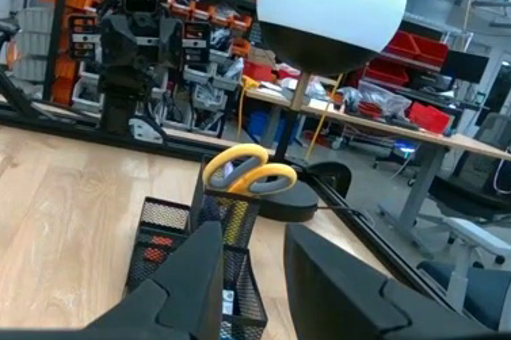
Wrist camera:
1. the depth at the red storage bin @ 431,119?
It's 107.9 in away.
